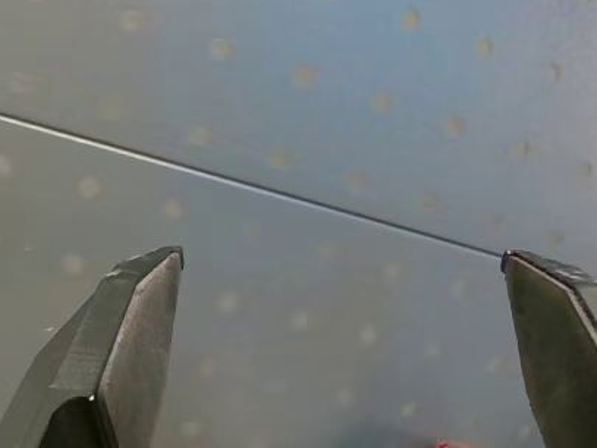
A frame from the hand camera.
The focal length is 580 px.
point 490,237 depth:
0.193 metres
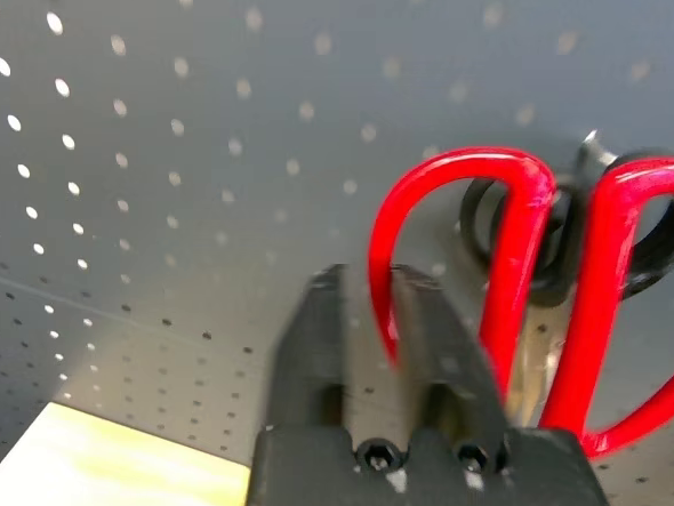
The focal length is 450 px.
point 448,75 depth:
0.149 metres
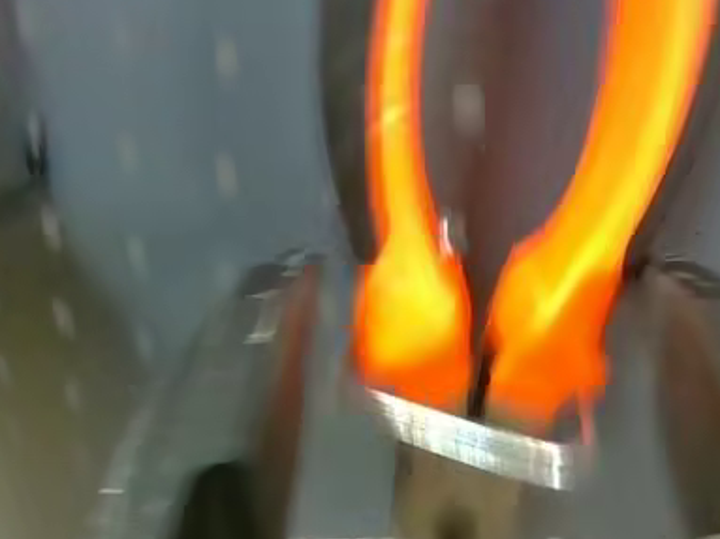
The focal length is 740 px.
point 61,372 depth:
0.215 metres
